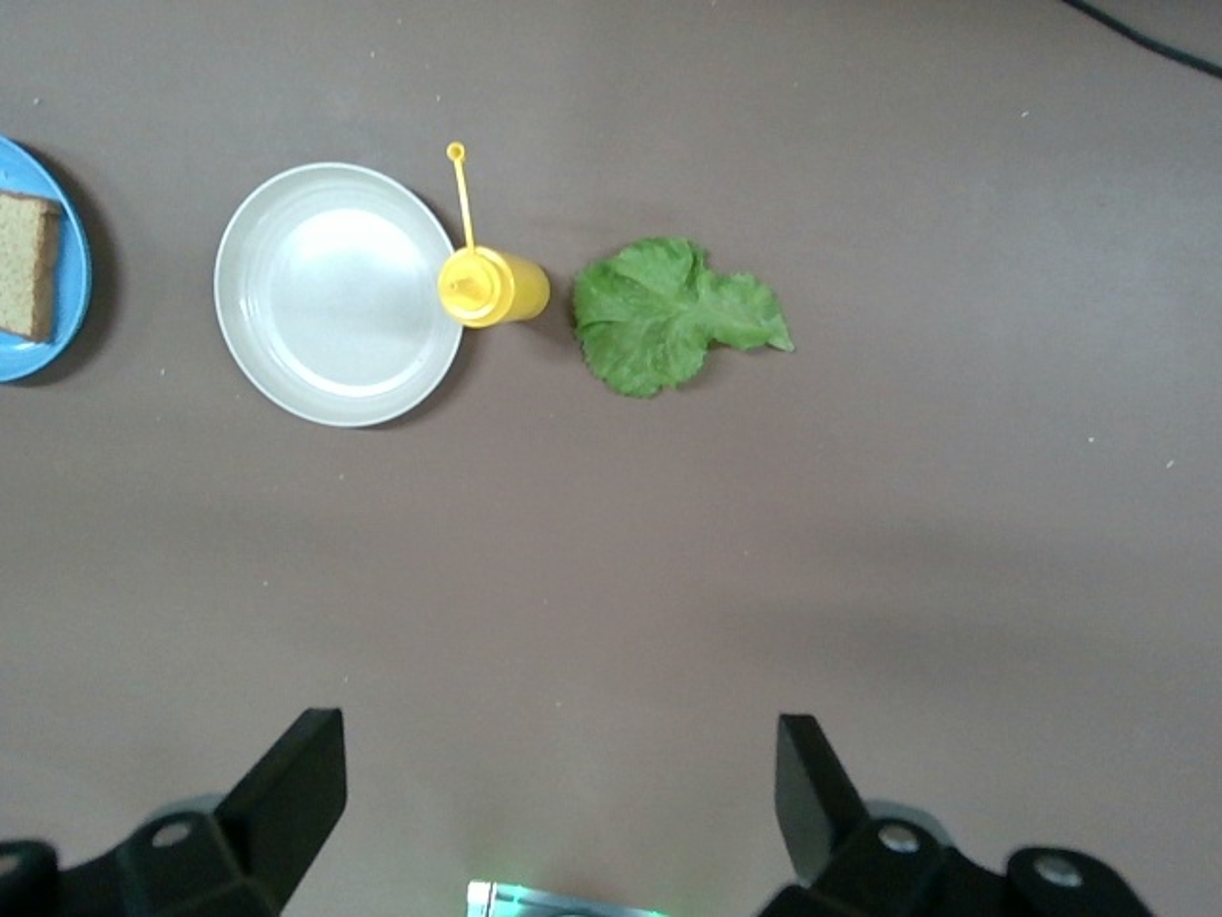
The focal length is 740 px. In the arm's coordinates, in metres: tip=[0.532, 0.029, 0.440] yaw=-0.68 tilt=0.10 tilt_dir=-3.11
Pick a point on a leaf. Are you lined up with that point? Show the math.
Leaf: pixel (652, 310)
Spot straight below the gripper: (636, 437)
Error right in the picture ≈ 0.013 m
Error up in the picture ≈ 0.100 m
Picture right, in the arm's axes = (cos(yaw), sin(yaw)) = (cos(-0.68), sin(-0.68)) = (0.778, -0.629)
Picture up, in the arm's axes = (-sin(yaw), cos(yaw)) = (0.629, 0.778)
Move = error right × picture right + error up × picture up = 0.013 × (0.778, -0.629) + 0.100 × (0.629, 0.778) = (0.073, 0.070) m
New position = tip + move = (0.532, 0.029) + (0.073, 0.070) = (0.605, 0.099) m
Length of the move = √(0.073² + 0.070²) = 0.101 m
Lined up (within 0.02 m)? 0.101 ≥ 0.02, so no
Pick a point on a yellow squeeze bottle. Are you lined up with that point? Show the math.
Yellow squeeze bottle: pixel (485, 285)
Spot straight below the gripper: (636, 437)
Error right in the picture ≈ -0.082 m
Error up in the picture ≈ 0.112 m
Picture right, in the arm's axes = (cos(yaw), sin(yaw)) = (cos(-0.68), sin(-0.68)) = (0.778, -0.629)
Picture up, in the arm's axes = (-sin(yaw), cos(yaw)) = (0.629, 0.778)
Move = error right × picture right + error up × picture up = -0.082 × (0.778, -0.629) + 0.112 × (0.629, 0.778) = (0.007, 0.139) m
New position = tip + move = (0.532, 0.029) + (0.007, 0.139) = (0.539, 0.168) m
Length of the move = √(0.007² + 0.139²) = 0.139 m
Lined up (within 0.02 m)? 0.139 ≥ 0.02, so no
